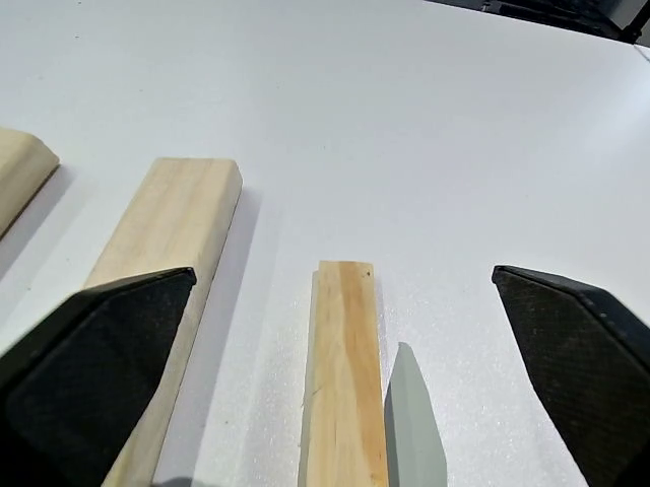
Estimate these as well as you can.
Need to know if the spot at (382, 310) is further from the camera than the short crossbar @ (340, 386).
yep
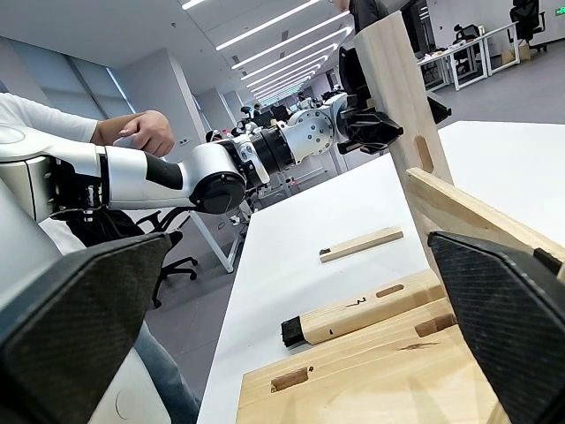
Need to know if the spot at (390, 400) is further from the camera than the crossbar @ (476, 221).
yep
